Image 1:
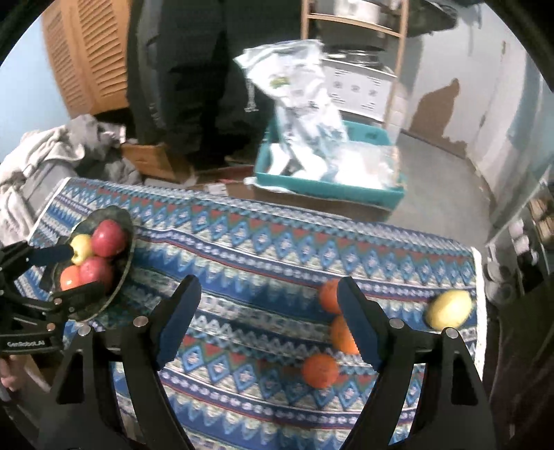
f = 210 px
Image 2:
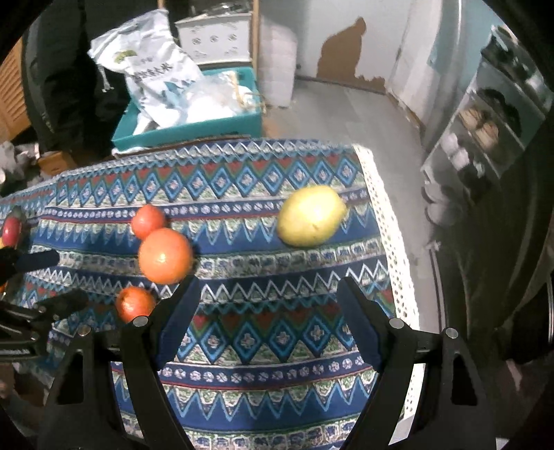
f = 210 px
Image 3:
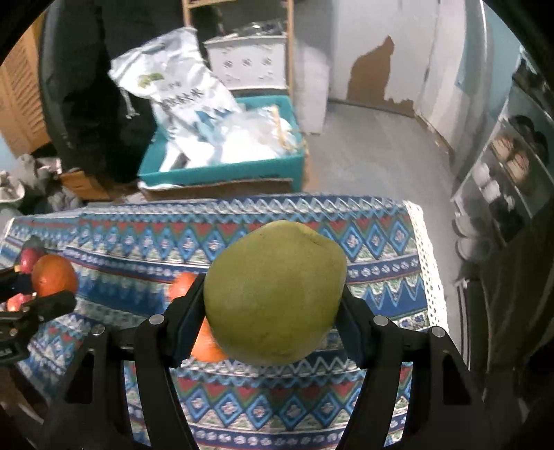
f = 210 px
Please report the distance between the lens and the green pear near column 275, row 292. Approximately 7.2 centimeters
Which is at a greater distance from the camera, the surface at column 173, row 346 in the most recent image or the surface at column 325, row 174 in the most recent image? The surface at column 325, row 174 in the most recent image
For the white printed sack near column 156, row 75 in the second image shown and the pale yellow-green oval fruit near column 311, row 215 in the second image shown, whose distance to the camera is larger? The white printed sack
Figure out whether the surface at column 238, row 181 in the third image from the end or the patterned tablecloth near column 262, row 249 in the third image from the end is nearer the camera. The patterned tablecloth near column 262, row 249 in the third image from the end
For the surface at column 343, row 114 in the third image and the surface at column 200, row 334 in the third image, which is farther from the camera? The surface at column 343, row 114 in the third image
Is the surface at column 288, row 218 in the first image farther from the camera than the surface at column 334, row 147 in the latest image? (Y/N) N
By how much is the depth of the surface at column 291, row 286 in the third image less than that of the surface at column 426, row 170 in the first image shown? 92.9 centimeters
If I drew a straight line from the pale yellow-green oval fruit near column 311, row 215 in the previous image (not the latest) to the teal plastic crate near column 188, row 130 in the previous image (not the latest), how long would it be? Approximately 33.6 centimeters
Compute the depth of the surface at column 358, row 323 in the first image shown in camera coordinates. Approximately 8.0 centimeters
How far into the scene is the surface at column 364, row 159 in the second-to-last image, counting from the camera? Approximately 29.7 centimeters
